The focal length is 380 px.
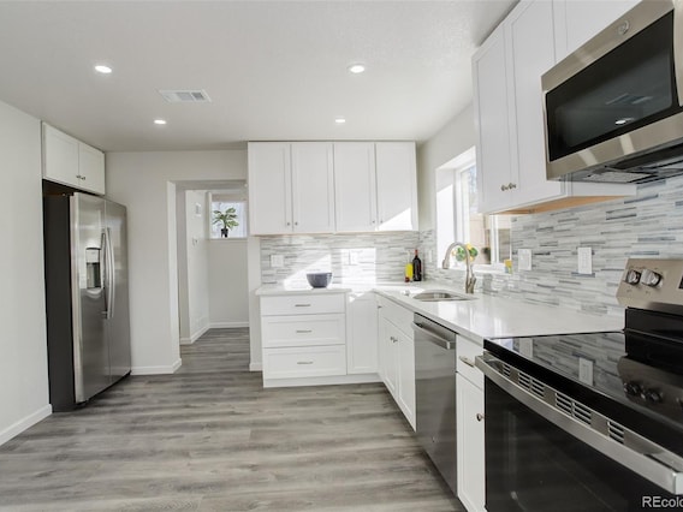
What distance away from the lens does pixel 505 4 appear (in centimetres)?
175

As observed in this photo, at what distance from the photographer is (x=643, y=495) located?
0.69 meters

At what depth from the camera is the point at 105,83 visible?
2404 millimetres

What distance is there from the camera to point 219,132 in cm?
346

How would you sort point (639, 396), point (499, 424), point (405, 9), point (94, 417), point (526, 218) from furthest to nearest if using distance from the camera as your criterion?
point (94, 417), point (526, 218), point (405, 9), point (499, 424), point (639, 396)

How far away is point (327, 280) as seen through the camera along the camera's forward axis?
3768 millimetres

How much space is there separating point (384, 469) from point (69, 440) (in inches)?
85.4

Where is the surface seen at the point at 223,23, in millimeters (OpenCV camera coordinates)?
(-568, -1115, 1829)

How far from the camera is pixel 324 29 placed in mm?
1905

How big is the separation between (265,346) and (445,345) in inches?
86.2

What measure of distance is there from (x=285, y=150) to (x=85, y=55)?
189 cm

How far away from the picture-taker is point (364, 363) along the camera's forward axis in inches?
142

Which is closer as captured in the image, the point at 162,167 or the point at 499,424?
the point at 499,424

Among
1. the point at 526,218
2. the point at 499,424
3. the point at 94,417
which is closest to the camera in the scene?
the point at 499,424

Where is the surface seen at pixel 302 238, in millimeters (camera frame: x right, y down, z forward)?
(-417, -185, 4072)

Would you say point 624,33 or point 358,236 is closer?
point 624,33

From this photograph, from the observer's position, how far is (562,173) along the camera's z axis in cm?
132

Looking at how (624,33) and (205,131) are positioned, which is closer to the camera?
(624,33)

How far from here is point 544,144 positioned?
149cm

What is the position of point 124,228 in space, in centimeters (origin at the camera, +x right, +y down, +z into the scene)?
(-224, -28, 392)

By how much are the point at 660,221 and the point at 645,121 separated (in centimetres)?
56

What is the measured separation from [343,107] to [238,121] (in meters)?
0.91

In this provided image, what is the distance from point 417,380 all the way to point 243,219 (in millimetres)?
5357
